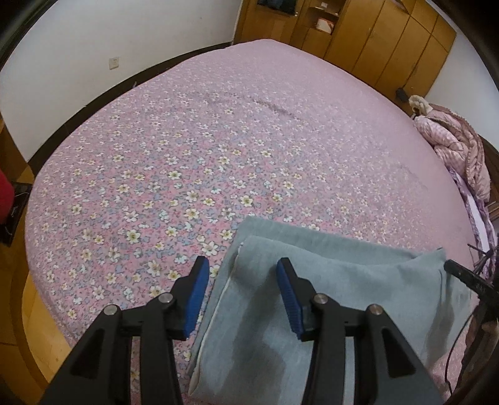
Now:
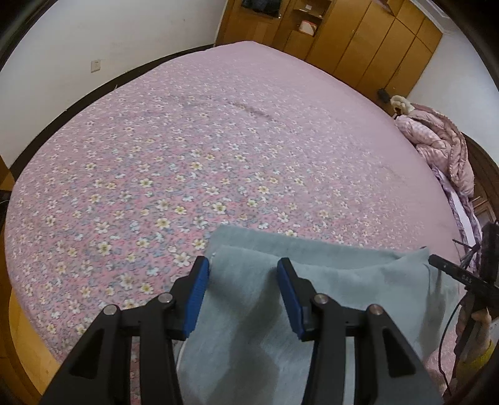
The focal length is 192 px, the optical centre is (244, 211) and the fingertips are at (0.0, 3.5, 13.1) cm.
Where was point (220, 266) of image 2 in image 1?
[247, 255]
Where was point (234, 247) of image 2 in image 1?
[261, 237]
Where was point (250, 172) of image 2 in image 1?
[275, 167]
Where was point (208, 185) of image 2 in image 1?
[235, 179]
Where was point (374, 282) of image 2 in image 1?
[390, 280]
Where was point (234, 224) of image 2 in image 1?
[260, 216]
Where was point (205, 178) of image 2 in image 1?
[232, 172]
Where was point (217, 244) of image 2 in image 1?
[244, 235]
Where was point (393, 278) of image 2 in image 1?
[408, 277]
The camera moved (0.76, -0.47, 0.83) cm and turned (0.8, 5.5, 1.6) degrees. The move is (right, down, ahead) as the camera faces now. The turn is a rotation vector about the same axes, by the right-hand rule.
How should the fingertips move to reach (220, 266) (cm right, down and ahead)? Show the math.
In image 1: (247, 255)
Lens distortion: too large to triangulate
Estimated depth ≈ 14.2 cm
Right of the camera = (x − centre x) × depth / focal length = (220 − 244) × 14.2 / 192 = -1.8 cm
Down from the camera = (y − centre y) × depth / focal length = (266 − 211) × 14.2 / 192 = 4.1 cm
Offset = (right, down, depth) − fingertips = (-1.8, 4.1, 14.2) − (0.0, 3.5, 13.1) = (-1.8, 0.6, 1.1) cm
If I closed now, would that point be between the fingertips? maybe
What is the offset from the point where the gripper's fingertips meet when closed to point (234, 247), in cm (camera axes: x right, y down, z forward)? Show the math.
In image 1: (261, 237)
Lens distortion: small
Without the rotation = (261, 237) rotated by (-0.8, -5.5, -1.6) degrees = (243, 239)
Shift in x = 243 − 234 = 9 px, too small to triangulate
Estimated depth ≈ 15.2 cm
Right of the camera = (x − centre x) × depth / focal length = (234 − 244) × 15.2 / 192 = -0.8 cm
Down from the camera = (y − centre y) × depth / focal length = (247 − 211) × 15.2 / 192 = 2.8 cm
Offset = (right, down, depth) − fingertips = (-0.8, 2.8, 15.2) − (0.0, 3.5, 13.1) = (-0.8, -0.7, 2.1) cm
If I closed now, would that point be between the fingertips? no
